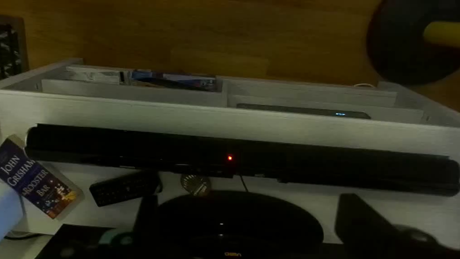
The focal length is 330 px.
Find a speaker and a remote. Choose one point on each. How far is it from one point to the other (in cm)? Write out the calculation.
Speaker: at (148, 147), depth ≈ 62.4 cm
Remote: at (123, 188), depth ≈ 73.6 cm
Difference across the image ≈ 10.9 cm
Depth difference = 73.6 - 62.4 = 11.2 cm
Straight-line distance = √(difference across the image² + depth difference²) = √(10.9² + 11.2²) = 15.6 cm
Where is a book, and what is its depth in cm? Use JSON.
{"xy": [33, 179], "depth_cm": 72.2}
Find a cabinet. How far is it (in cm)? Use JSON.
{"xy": [121, 116], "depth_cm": 67.6}
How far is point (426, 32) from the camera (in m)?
1.06
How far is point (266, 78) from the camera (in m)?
1.20
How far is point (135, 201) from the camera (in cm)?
76.8
